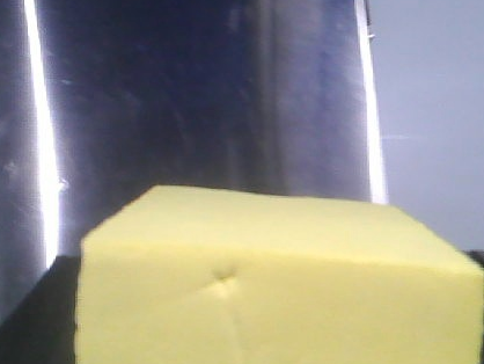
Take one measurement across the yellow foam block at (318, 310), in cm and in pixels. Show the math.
Actual size: about 5.7 cm
Opposite edges: (77, 310), (483, 310)
Apparent size = 483 - 77 = 406 px
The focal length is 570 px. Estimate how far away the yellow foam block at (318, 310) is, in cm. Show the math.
Depth = focal length * actual size / apparent size = 570 * 5.7 / 406 = 8.0 cm
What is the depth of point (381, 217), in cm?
10.9
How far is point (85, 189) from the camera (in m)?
0.258
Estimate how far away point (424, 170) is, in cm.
104.0
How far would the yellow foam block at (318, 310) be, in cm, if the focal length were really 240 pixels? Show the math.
Depth = focal length * actual size / apparent size = 240 * 5.7 / 406 = 3.4 cm
